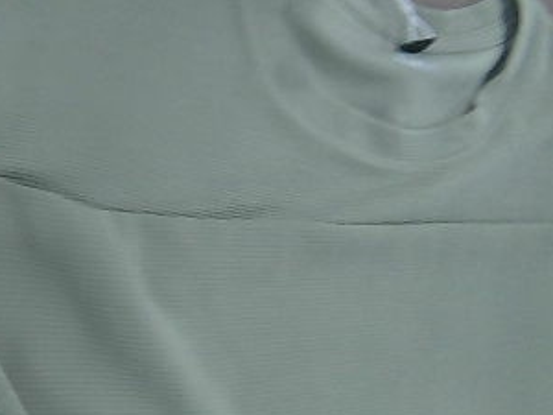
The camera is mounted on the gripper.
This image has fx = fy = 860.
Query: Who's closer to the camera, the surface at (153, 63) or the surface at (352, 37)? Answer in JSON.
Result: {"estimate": "surface at (153, 63)"}
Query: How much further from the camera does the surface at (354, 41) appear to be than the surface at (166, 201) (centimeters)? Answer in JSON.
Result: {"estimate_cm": 7.3}
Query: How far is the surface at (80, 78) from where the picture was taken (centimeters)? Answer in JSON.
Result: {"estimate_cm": 35.5}
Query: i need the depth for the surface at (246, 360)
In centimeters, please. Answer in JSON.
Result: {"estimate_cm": 39.3}
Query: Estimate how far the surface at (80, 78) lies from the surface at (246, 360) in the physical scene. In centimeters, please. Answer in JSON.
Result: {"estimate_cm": 14.7}
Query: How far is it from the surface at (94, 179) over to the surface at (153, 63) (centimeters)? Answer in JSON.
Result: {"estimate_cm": 6.0}
